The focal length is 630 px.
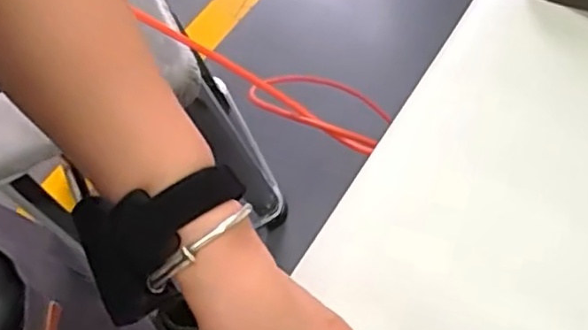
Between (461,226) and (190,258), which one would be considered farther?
(461,226)

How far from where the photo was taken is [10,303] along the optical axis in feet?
1.35

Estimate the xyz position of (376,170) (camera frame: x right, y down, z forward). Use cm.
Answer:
(6.3, 0.4, 46.4)

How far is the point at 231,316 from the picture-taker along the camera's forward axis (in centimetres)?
31.7

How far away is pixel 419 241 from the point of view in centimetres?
44.9

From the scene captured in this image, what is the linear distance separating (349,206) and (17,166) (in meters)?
0.51

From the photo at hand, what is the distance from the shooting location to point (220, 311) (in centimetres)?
31.8

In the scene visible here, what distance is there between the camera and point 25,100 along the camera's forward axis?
0.34m

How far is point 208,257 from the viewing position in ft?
1.03

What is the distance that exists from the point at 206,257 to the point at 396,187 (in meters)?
0.19

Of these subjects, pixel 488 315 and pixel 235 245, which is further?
pixel 488 315

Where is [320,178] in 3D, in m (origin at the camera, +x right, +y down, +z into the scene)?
(0.039, 0.017, 0.865)

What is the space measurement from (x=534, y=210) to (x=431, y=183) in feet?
0.26

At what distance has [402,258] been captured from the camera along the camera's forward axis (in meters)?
0.45

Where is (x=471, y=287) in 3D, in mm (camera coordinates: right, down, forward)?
(126, 86, 436)

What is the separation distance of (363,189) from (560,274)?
15.2cm

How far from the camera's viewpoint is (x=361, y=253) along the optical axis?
1.473 feet

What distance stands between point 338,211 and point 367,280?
0.170 ft

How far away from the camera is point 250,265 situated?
1.052ft
